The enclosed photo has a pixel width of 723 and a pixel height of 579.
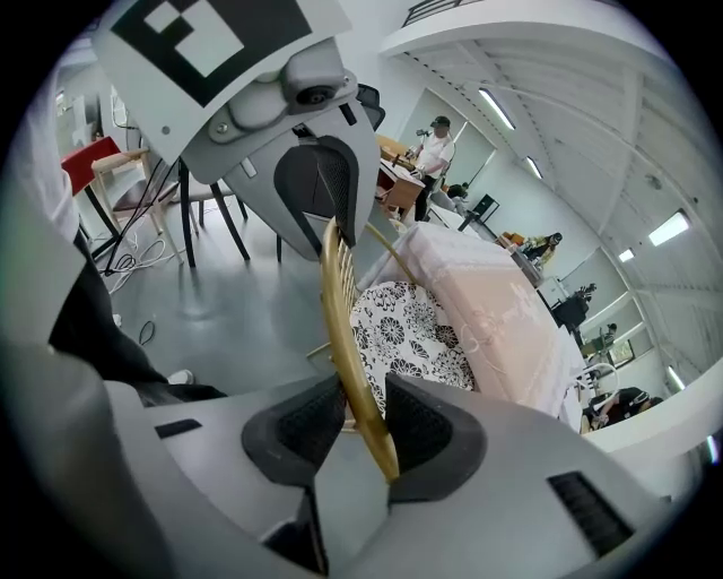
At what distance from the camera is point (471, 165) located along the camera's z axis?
155.18 inches

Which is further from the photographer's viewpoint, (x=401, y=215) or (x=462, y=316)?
(x=401, y=215)

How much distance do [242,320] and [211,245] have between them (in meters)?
0.592

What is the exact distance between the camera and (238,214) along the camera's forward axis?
1.093m

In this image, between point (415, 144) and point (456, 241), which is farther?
point (415, 144)

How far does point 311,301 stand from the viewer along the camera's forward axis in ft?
3.010

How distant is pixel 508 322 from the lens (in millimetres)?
333

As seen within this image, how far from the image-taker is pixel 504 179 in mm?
3785

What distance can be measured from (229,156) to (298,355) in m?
0.797

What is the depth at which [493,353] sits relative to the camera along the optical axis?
0.877ft

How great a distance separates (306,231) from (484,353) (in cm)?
36.3

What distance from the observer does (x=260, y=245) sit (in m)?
1.001

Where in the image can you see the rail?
(338, 304)

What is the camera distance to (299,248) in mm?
130

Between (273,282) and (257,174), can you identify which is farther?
(273,282)

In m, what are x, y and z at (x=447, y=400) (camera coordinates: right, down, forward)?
(0.036, 0.048, 0.062)

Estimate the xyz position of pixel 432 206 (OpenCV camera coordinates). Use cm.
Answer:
(61.2, -74.6, 138.0)
